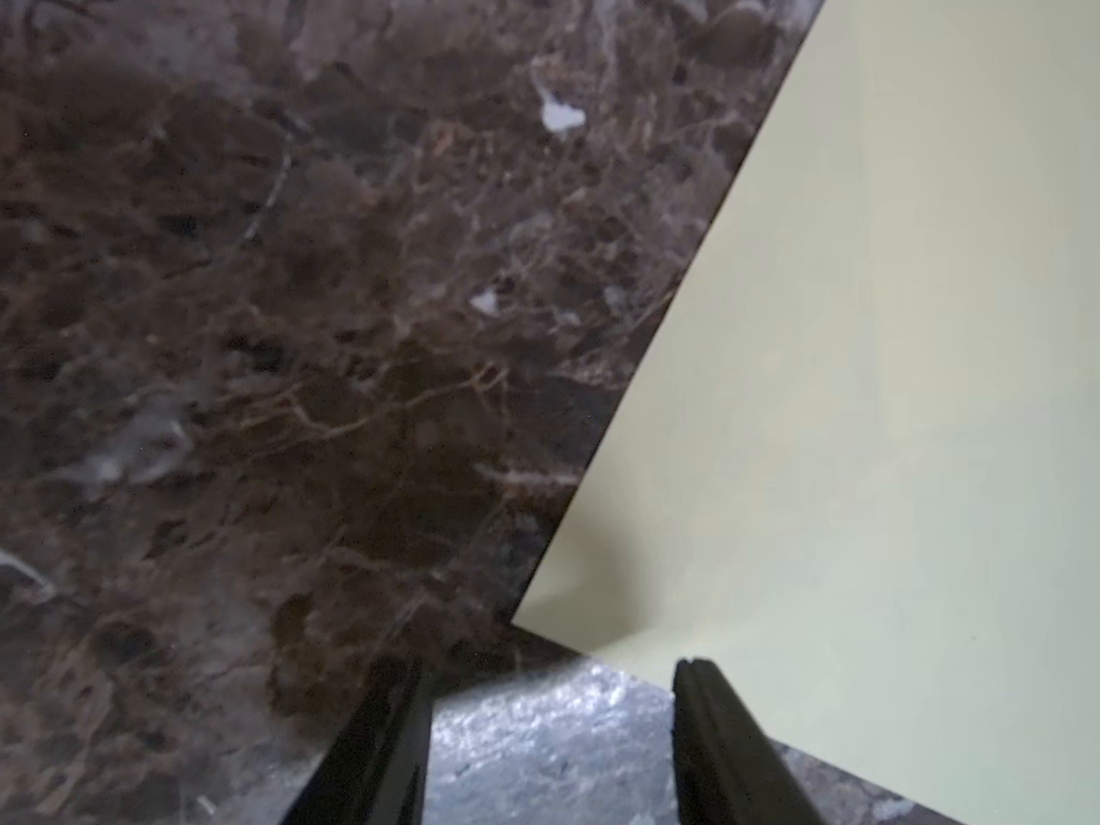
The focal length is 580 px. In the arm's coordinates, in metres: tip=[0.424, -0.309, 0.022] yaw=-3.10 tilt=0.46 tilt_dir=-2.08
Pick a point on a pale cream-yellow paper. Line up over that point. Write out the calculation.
Pale cream-yellow paper: at (964, 484)
Spot straight below the gripper: (536, 657)
Gap right in the picture ≈ 0.094 m
Gap up in the picture ≈ 0.023 m
Picture right, in the arm's axes = (cos(yaw), sin(yaw)) = (cos(-3.10), sin(-3.10)) = (-0.999, -0.042)
Picture up, in the arm's axes = (-sin(yaw), cos(yaw)) = (0.042, -0.999)
Move = gap right * picture right + gap up * picture up = 0.094 * (-0.999, -0.042) + 0.023 * (0.042, -0.999) = (-0.093, -0.027) m
New position = tip + move = (0.424, -0.309) + (-0.093, -0.027) = (0.331, -0.336) m
Distance to move = sqrt((-0.093)^2 + (-0.027)^2) = 0.097 m
Lined up to begin with (within 0.02 m)? 0.097 >= 0.02, so no
